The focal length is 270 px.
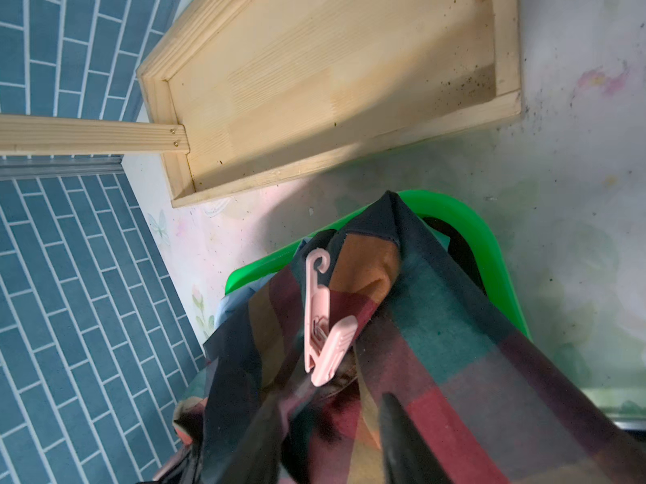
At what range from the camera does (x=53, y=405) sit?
573 mm

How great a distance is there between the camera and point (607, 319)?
0.23 m

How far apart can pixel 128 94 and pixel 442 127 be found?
71.3 cm

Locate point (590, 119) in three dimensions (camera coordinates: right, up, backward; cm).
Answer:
(20.9, 8.9, -21.4)

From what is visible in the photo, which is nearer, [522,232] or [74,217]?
[522,232]

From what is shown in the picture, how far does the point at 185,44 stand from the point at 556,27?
0.49 metres

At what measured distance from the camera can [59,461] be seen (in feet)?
1.81

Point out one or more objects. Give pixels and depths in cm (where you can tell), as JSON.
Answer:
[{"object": "single pink clothespin", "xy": [325, 323]}, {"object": "green basket", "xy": [474, 226], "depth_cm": 19.9}]

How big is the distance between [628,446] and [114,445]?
0.87 meters

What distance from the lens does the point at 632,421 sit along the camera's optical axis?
0.23 metres

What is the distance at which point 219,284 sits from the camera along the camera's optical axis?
61.1 cm

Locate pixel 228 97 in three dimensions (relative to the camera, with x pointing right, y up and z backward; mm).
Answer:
(-152, 217, -446)

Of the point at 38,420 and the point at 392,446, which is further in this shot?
the point at 38,420

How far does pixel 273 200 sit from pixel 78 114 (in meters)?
0.54

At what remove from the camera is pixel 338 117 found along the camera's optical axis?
337 millimetres

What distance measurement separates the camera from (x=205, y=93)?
477 mm

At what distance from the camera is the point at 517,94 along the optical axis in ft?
0.65

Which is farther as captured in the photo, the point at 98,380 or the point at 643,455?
the point at 98,380
